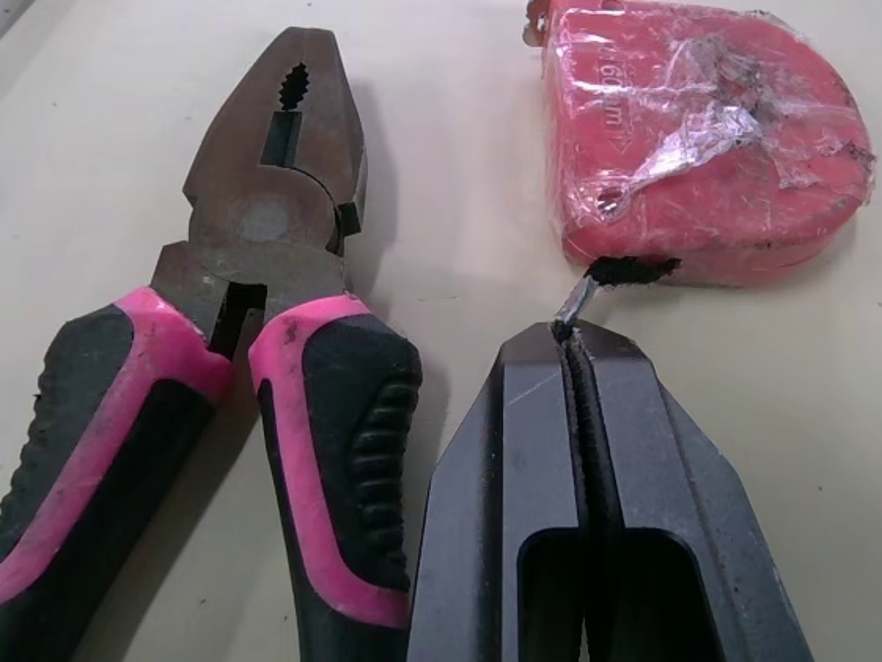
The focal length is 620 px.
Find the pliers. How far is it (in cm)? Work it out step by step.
Pixel: (134, 381)
Opposite edges: (49, 350), (414, 350)
Size in pixels = 414 - 49 = 365 px
Actual size ≈ 4.5 cm
Depth = focal length · actual size / size in pixels = 620 · 4.5 / 365 = 7.6 cm
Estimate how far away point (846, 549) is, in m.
0.090
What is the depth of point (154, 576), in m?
0.078
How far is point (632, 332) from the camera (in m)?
0.103
